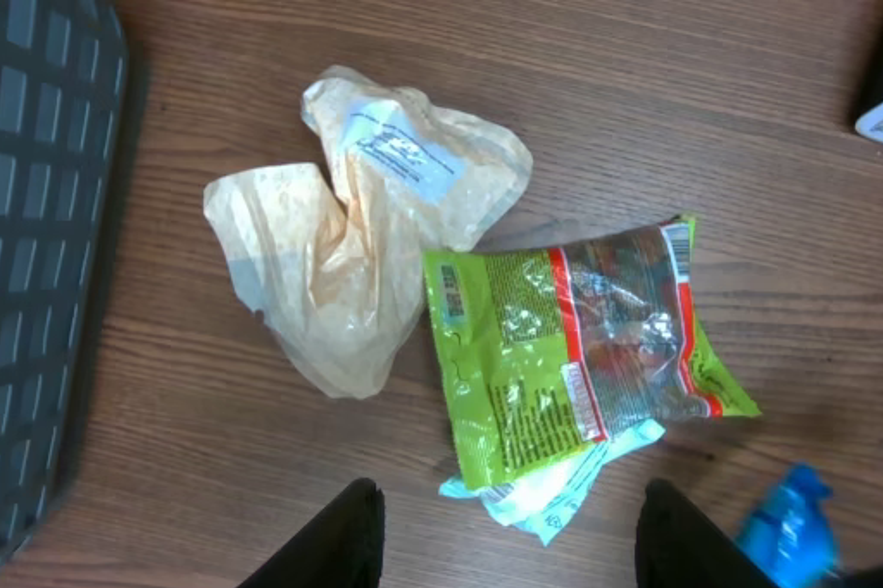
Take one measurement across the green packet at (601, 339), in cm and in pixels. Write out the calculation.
Physical size ≈ 15.9 cm
Endpoints: (442, 373), (697, 320)
Size in pixels = sqrt((697 - 442)^2 + (373 - 320)^2) = 260 px
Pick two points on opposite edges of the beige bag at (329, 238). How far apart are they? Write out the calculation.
Physical size ≈ 15.9 cm
Endpoints: (267, 325), (428, 101)
Size in pixels = sqrt((428 - 267)^2 + (325 - 101)^2) = 276 px
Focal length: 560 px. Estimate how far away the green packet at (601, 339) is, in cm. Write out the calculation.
Depth = focal length * physical size / size in pixels = 560 * 15.9 / 260 = 34.2 cm
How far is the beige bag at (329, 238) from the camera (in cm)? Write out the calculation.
Depth = focal length * physical size / size in pixels = 560 * 15.9 / 276 = 32.3 cm
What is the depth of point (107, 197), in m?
0.359
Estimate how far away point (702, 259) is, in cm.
37.3
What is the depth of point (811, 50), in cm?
36.5
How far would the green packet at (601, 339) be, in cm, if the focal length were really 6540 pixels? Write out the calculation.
Depth = focal length * physical size / size in pixels = 6540 * 15.9 / 260 = 399.9 cm
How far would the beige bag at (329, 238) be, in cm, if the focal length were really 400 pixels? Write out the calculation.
Depth = focal length * physical size / size in pixels = 400 * 15.9 / 276 = 23.0 cm
